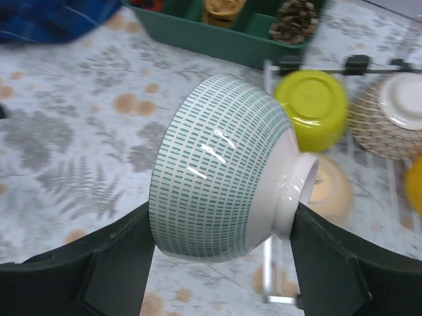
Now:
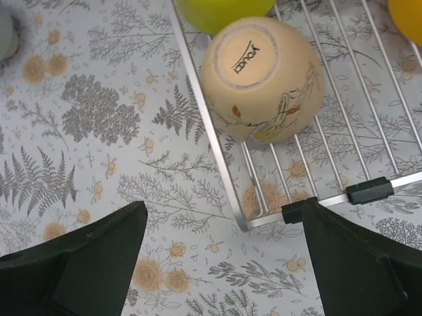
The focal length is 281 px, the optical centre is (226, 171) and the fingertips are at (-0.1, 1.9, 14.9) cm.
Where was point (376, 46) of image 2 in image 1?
[387, 200]
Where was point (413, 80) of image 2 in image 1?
[406, 234]
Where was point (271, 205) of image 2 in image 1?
[282, 288]
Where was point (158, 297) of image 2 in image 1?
out of view
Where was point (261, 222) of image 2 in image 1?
[276, 300]
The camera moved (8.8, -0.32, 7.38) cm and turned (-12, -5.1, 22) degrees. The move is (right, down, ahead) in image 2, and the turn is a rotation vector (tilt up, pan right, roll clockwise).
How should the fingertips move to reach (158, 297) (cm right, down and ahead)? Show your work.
In image 1: out of view, so can't triangulate
Estimated depth ≈ 34.4 cm
Right of the camera = (x − centre x) × depth ÷ focal length = (158 − 226) × 34.4 ÷ 281 = -8.3 cm
Down from the camera = (y − centre y) × depth ÷ focal length = (297 − 171) × 34.4 ÷ 281 = 15.4 cm
Offset = (right, down, depth) − fingertips = (-8.3, 15.4, 34.4) − (-0.1, 1.9, 14.9) = (-8.2, 13.5, 19.5) cm
Between the fingers? no
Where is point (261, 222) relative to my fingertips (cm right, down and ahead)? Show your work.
In image 1: (276, 300)
Lens distortion: small
Without the rotation = (276, 300) rotated by (12, 5.1, -22) degrees = (330, 207)
Shift in x = 330 − 261 = 69 px
Pixels from centre = 330 − 226 = 104 px
Depth = (focal length × move right − pixels from centre × move ahead) ÷ shift = (281 × 8.8 − 104 × 7.38) ÷ 69 = (2472.8 − 767.52) ÷ 69 = 1705.28 ÷ 69 = 24.7 cm
Right of the camera = (x − centre x) × depth ÷ focal length = (261 − 226) × 24.7 ÷ 281 = 3.1 cm
Down from the camera = (y − centre y) × depth ÷ focal length = (222 − 171) × 24.7 ÷ 281 = 4.5 cm
Offset = (right, down, depth) − fingertips = (3.1, 4.5, 24.7) − (-0.1, 1.9, 14.9) = (3.2, 2.6, 9.8) cm
Between the fingers? no
